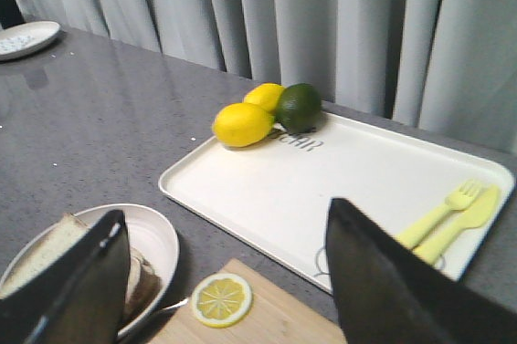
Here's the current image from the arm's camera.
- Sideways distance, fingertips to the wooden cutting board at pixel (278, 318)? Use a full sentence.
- The left-right offset of the wooden cutting board at pixel (278, 318) with respect to the end effector is 1.8 in right.
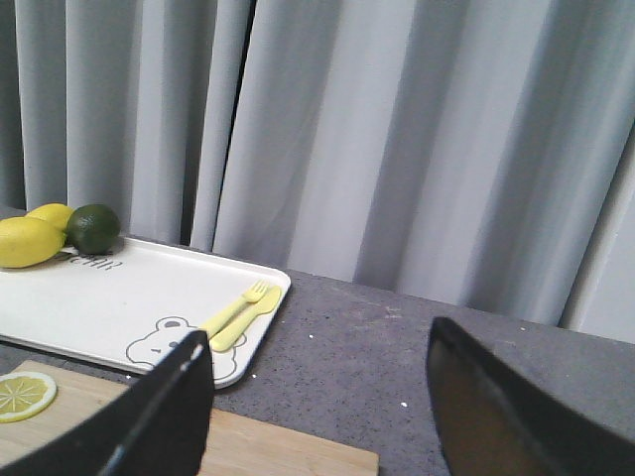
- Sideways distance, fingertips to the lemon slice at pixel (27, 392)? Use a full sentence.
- The left-right offset of the lemon slice at pixel (27, 392) with respect to the end effector is 9.5 in left.
